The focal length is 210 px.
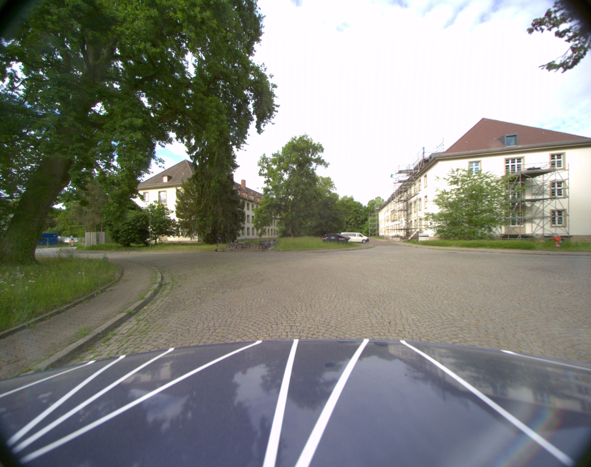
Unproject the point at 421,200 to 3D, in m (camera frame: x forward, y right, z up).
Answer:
(37.30, 22.45, 6.42)

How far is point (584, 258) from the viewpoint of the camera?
38.2ft

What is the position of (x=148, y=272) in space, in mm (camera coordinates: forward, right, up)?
(10404, -7444, -1814)

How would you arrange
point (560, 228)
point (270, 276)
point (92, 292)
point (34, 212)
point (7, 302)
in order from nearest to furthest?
point (7, 302)
point (92, 292)
point (270, 276)
point (34, 212)
point (560, 228)

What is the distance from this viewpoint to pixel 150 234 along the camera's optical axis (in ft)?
103

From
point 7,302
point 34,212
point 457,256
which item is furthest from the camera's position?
point 457,256

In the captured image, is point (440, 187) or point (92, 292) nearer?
point (92, 292)

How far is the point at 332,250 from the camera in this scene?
21837 mm

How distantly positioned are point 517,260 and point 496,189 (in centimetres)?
1481

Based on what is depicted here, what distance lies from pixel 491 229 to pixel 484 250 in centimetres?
761

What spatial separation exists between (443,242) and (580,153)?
20.9 meters

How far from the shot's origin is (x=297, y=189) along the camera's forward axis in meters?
38.8

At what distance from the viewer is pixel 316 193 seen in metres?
41.1

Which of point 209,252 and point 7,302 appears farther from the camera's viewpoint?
point 209,252

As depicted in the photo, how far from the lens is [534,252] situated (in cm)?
1598

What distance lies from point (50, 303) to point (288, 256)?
12830 mm

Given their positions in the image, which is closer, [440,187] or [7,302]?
[7,302]

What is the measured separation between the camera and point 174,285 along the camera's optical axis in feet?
25.3

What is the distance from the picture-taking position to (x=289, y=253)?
20.0 metres

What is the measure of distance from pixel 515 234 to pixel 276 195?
3871 centimetres

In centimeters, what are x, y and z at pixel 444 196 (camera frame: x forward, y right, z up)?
(2350, 1670, 439)

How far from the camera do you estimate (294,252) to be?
67.4 ft

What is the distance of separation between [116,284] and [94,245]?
30183 mm
